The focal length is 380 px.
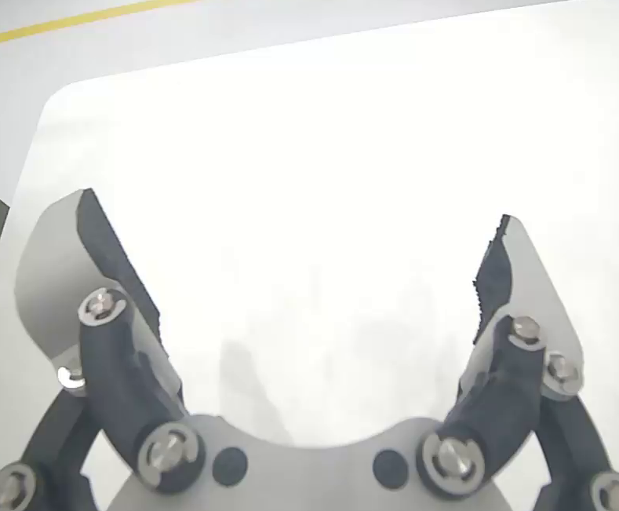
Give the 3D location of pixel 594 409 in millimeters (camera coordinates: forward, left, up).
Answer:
(194, -145, -79)

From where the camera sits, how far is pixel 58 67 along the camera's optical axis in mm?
1555

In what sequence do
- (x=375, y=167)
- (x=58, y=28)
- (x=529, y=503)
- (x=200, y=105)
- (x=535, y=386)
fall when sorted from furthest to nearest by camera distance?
(x=58, y=28) → (x=200, y=105) → (x=375, y=167) → (x=529, y=503) → (x=535, y=386)

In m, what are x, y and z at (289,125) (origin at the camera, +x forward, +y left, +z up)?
(0.292, 0.016, 0.104)

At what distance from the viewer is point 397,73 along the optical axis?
1.006 feet

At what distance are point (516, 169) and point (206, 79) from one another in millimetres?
271

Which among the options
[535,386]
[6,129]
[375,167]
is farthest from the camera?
[6,129]

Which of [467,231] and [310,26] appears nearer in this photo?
[467,231]

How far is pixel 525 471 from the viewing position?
7.36 inches

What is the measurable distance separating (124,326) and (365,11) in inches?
68.27

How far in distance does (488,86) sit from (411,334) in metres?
0.217

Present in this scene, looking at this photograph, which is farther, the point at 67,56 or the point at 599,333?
the point at 67,56

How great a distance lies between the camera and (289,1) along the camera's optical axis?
1.549 metres

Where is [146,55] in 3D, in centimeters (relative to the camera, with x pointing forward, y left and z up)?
(150.7, 70.9, 85.8)

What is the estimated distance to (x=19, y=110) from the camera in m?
1.447

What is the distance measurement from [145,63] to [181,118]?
1.483 metres

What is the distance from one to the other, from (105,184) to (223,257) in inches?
4.72

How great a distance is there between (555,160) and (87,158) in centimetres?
36.1

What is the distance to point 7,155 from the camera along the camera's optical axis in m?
1.324

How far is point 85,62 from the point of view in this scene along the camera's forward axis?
1544mm

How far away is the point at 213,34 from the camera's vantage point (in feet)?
4.947

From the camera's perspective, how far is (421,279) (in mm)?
230

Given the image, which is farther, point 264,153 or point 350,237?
point 264,153
